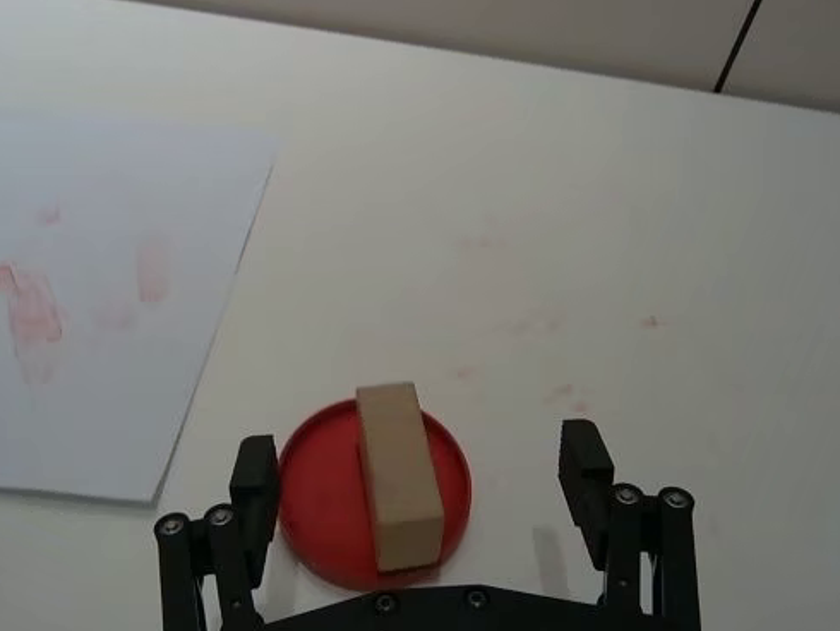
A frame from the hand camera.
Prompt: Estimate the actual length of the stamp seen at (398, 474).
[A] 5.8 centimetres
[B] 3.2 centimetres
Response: A

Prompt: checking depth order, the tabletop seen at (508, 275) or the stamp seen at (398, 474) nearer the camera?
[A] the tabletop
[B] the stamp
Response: B

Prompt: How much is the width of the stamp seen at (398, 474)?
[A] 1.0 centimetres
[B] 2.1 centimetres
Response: B

